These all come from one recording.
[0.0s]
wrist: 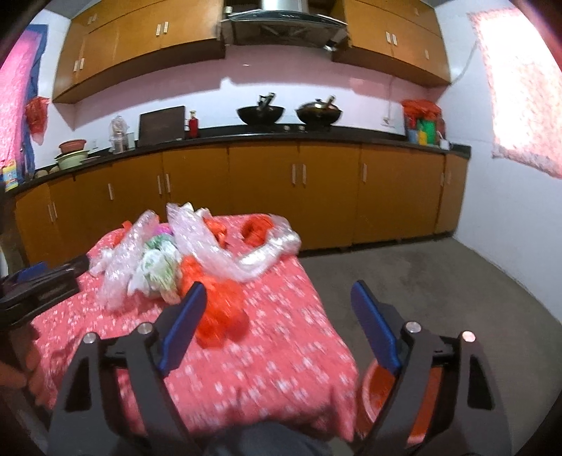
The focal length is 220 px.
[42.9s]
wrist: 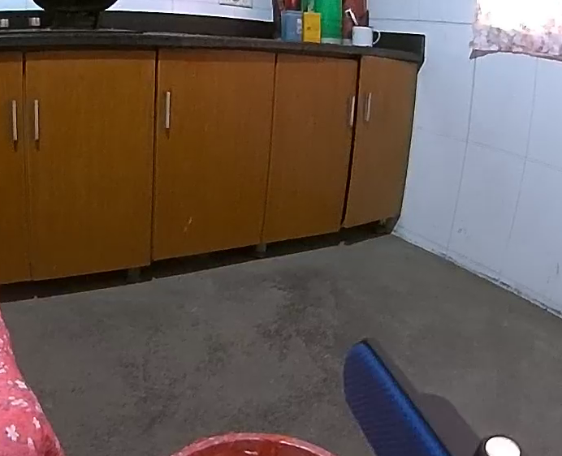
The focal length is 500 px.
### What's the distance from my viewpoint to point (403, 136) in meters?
2.09 metres

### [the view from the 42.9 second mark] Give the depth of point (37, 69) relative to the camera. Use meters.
1.15 metres

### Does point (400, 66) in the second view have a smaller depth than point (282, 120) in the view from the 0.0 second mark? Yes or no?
No

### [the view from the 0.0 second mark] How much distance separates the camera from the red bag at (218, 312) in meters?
0.22 metres

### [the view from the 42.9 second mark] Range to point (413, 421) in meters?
0.10 metres

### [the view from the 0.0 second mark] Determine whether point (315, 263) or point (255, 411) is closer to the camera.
Point (255, 411)

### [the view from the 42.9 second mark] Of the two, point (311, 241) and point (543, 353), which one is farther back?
Point (311, 241)

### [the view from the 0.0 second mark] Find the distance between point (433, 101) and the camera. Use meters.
1.51 metres

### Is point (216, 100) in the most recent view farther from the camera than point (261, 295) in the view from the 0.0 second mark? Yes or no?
Yes

